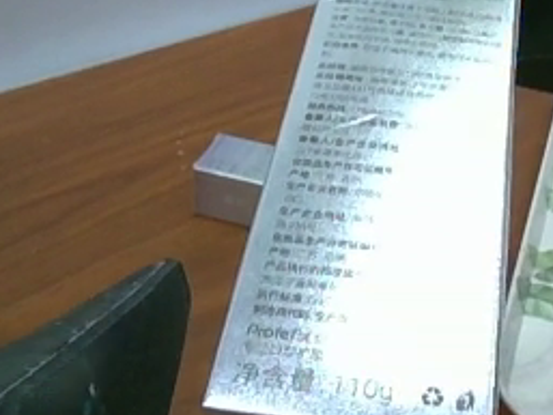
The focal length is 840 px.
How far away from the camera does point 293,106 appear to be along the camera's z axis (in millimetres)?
164

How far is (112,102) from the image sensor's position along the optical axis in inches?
26.42

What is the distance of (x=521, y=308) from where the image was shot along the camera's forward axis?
49.0 centimetres

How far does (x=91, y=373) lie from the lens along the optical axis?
11.4 centimetres

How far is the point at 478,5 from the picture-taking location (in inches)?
6.88

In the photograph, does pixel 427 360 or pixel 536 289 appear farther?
pixel 536 289

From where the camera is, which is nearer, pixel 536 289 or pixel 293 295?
pixel 293 295

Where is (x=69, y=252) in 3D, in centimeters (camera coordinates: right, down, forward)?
(-12.0, 2.6, 53.2)

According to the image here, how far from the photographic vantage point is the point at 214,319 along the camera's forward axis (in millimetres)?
491

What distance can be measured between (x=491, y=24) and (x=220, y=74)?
55.5cm

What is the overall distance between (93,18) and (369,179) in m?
0.62

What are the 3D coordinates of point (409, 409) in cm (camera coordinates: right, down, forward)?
(2.0, 3.0, 12.4)

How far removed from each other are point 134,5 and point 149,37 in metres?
0.04

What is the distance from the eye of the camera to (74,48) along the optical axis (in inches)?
28.82

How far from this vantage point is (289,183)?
0.15 m

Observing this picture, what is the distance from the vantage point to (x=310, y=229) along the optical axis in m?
0.14

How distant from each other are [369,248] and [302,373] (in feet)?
0.08

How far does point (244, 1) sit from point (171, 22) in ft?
0.27

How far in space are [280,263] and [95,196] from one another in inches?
17.68

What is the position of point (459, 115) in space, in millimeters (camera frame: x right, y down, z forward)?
(35, -18, 157)
